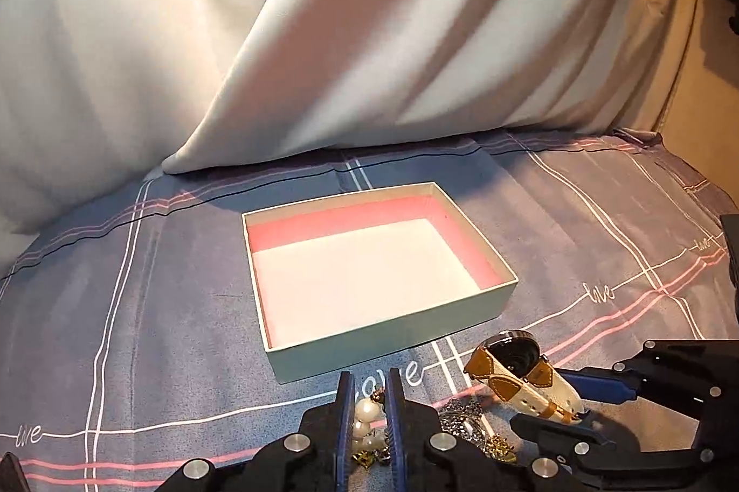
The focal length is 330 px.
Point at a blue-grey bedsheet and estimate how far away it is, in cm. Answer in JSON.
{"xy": [112, 360], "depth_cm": 23.2}
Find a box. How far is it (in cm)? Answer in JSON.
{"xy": [370, 273], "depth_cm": 31.0}
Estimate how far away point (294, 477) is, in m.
0.067
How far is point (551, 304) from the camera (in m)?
0.287
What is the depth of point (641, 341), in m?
0.256
